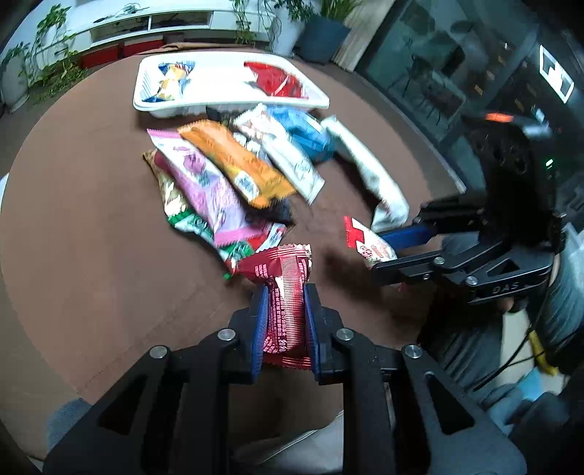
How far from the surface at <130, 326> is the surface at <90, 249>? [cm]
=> Estimated: 7.4 centimetres.
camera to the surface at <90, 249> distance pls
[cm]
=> About 13.5 centimetres from the camera.
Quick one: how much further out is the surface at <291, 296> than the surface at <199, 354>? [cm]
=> by 4.5 centimetres
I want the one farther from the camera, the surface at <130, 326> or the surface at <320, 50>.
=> the surface at <320, 50>
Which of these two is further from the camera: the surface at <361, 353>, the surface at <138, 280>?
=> The surface at <138, 280> lies farther out.
